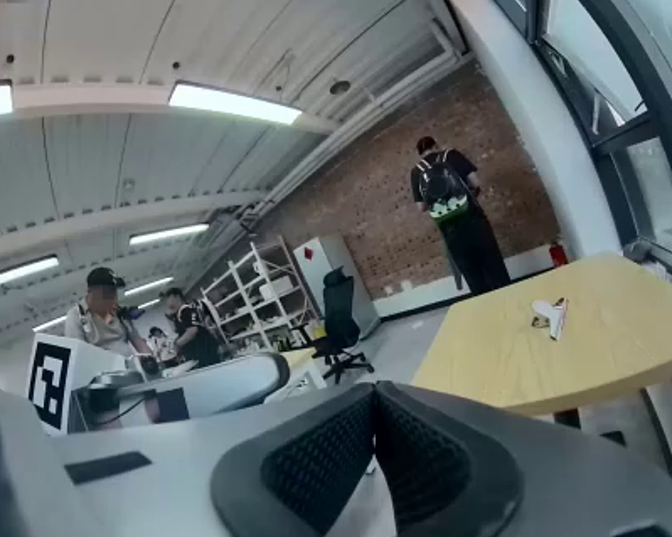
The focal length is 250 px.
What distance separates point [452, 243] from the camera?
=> Point [452, 243] sits about 202.9 cm away.
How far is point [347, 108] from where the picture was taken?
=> It's roughly 302.3 cm from the lens.
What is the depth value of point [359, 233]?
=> Depth: 364.9 cm.
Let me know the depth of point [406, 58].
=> It's 237.3 cm away.
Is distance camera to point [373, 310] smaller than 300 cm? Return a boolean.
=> False
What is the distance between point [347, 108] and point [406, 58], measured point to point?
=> 99.5 cm
